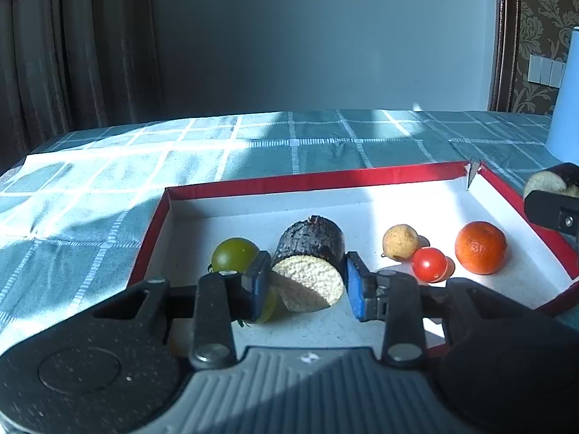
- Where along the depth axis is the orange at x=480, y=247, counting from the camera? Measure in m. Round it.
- Approximately 0.22 m.
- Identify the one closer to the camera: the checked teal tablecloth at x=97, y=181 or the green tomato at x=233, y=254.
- The green tomato is the nearer one.
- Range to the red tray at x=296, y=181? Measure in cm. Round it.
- Roughly 30 cm.
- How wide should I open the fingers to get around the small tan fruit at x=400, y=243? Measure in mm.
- About 27 mm, judging by the image.
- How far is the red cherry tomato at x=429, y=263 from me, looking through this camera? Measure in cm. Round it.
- It's about 22 cm away.
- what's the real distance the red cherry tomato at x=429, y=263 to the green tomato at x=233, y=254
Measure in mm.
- I'd say 135 mm.
